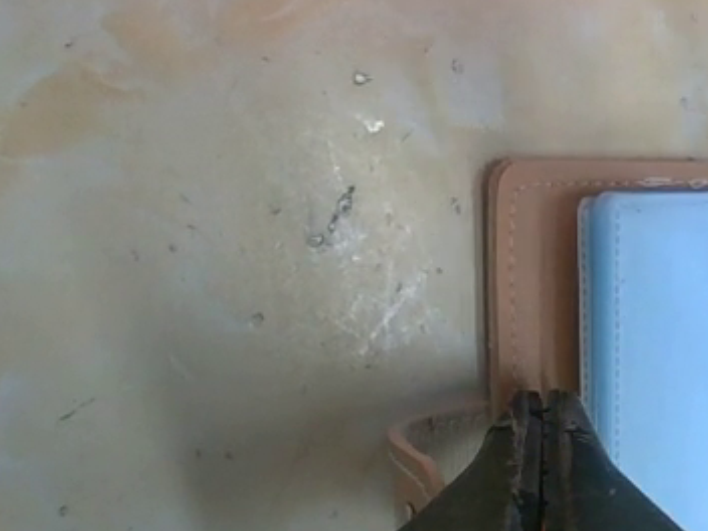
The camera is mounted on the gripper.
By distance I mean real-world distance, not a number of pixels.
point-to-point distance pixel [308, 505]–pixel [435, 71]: 73 mm.
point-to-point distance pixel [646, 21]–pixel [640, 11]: 2 mm.
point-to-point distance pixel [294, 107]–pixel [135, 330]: 40 mm.
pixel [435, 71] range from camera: 144 mm.
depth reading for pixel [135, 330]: 130 mm.
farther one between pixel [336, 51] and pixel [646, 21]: Pixel [646, 21].
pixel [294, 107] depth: 136 mm.
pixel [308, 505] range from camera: 140 mm.
